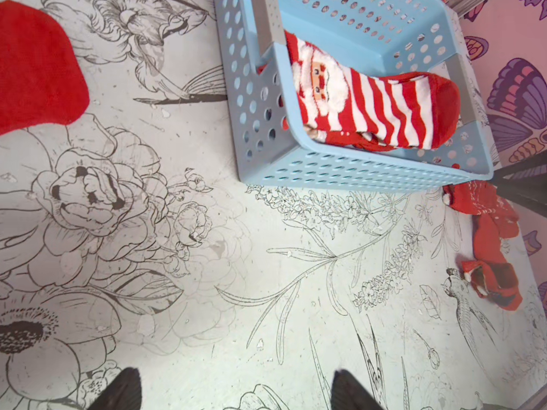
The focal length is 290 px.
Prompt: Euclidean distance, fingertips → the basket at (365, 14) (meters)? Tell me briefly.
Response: Distance from the fingertips to the basket: 0.389 metres.

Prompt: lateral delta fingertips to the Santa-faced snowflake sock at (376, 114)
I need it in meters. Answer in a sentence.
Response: Seen from the wrist camera, the Santa-faced snowflake sock at (376, 114) is offset from the fingertips by 0.150 metres to the right.

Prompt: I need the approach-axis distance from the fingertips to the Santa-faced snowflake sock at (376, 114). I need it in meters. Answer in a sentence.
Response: The along-axis distance from the fingertips to the Santa-faced snowflake sock at (376, 114) works out to 0.264 metres.

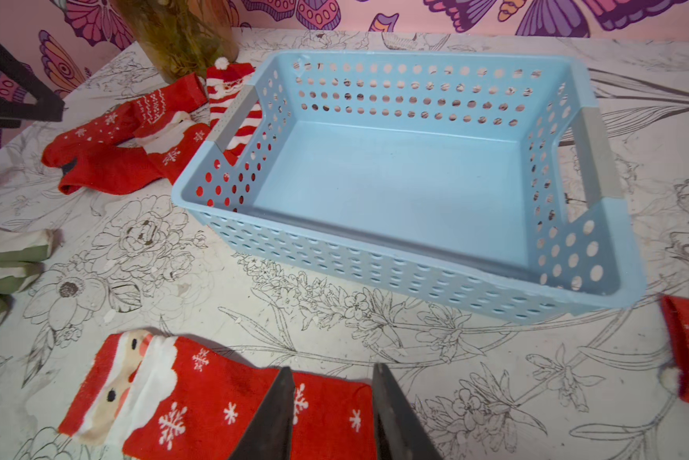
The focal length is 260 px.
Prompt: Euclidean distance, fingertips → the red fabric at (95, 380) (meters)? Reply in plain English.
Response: Distance from the fingertips to the red fabric at (95, 380): 0.233 metres.

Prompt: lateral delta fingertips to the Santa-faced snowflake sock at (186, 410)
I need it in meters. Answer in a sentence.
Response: Seen from the wrist camera, the Santa-faced snowflake sock at (186, 410) is offset from the fingertips by 0.108 metres to the left.

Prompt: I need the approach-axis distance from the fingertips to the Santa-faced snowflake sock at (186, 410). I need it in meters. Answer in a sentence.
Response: The along-axis distance from the fingertips to the Santa-faced snowflake sock at (186, 410) works out to 0.055 metres.

